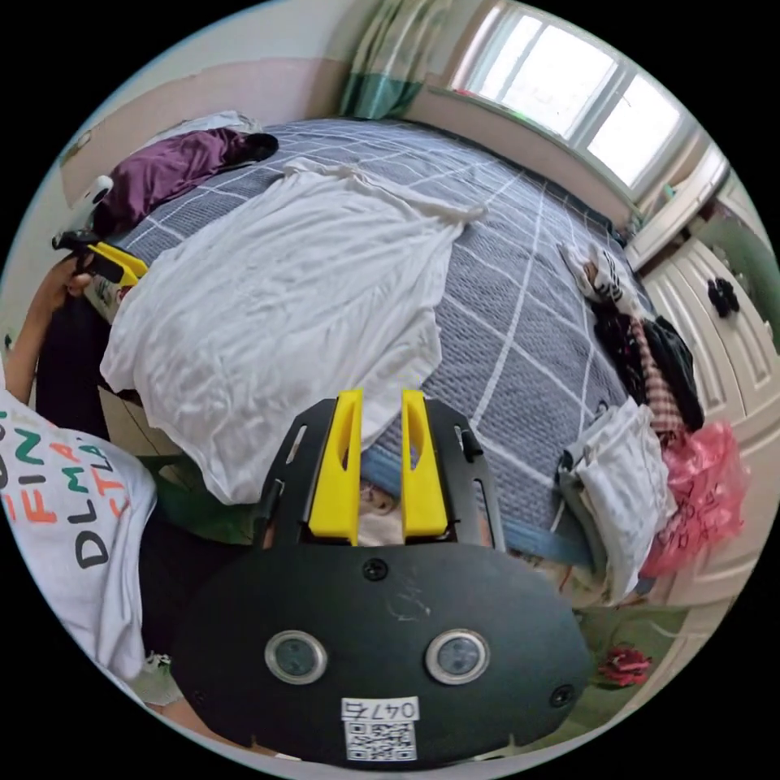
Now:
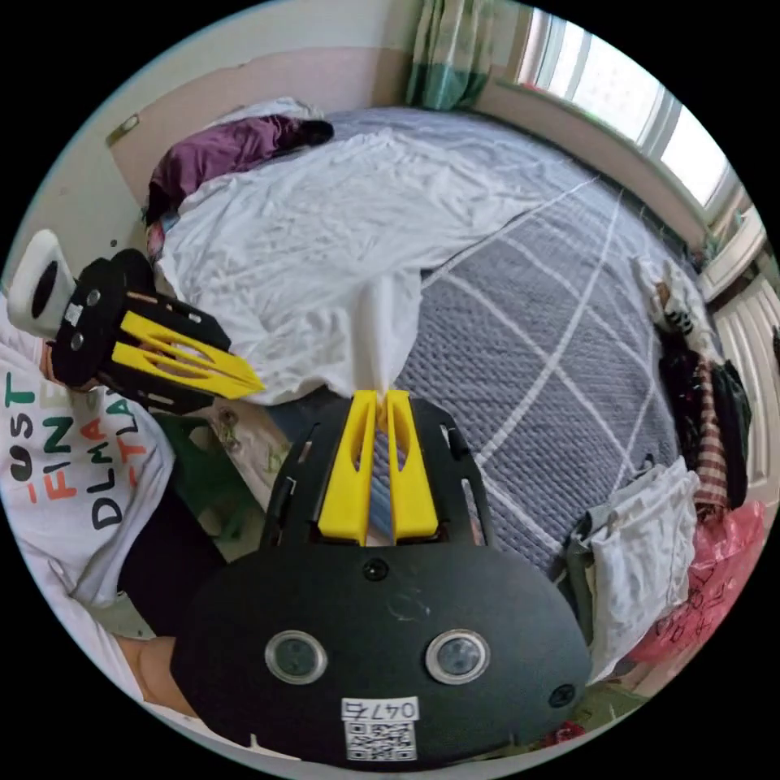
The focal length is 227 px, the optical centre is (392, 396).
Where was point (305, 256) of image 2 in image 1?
[281, 270]
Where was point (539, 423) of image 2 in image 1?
[509, 388]
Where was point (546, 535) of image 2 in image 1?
[539, 474]
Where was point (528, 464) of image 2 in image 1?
[509, 421]
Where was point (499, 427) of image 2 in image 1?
[481, 396]
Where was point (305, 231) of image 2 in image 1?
[276, 247]
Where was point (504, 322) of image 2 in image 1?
[465, 313]
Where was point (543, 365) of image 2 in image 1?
[502, 343]
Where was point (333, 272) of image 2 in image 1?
[313, 284]
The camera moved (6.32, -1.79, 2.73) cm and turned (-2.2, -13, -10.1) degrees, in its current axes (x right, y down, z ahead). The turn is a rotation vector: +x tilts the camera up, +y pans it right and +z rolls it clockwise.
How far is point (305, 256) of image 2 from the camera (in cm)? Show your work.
Match in image 1: (281, 270)
Lens distortion: too large to triangulate
Depth by eye ≈ 27.5 cm
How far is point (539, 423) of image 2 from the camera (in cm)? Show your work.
Match in image 1: (509, 388)
Lens distortion: too large to triangulate
Depth by eye ≈ 22.8 cm
